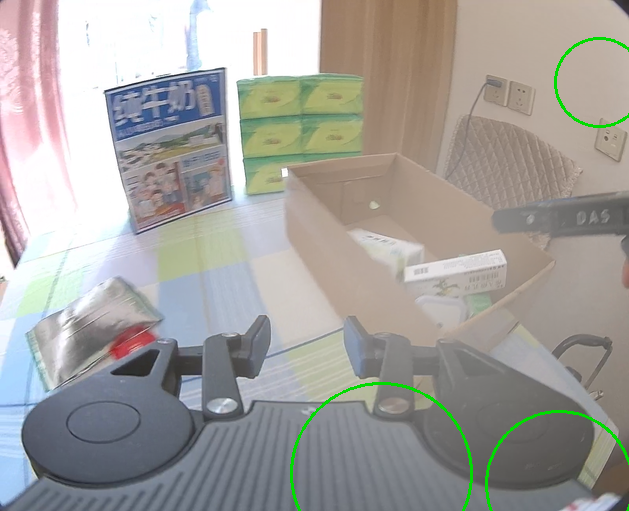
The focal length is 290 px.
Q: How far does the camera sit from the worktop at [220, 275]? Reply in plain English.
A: Around 16.5 inches.
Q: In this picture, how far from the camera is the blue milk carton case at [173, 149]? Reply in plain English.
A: It's roughly 18.2 inches from the lens.
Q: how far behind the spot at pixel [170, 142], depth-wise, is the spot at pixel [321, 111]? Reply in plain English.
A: 3.9 inches, approximately.
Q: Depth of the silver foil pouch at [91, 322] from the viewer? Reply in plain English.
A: Depth: 10.7 inches.
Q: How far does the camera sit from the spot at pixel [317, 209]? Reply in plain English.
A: Depth: 13.3 inches.
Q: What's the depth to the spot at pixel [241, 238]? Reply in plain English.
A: Roughly 19.5 inches.
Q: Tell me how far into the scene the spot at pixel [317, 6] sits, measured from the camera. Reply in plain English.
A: Roughly 19.5 inches from the viewpoint.
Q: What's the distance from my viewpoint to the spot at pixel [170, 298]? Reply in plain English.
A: 14.8 inches or so.
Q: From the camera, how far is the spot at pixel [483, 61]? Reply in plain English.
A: I'd estimate 25.0 inches.
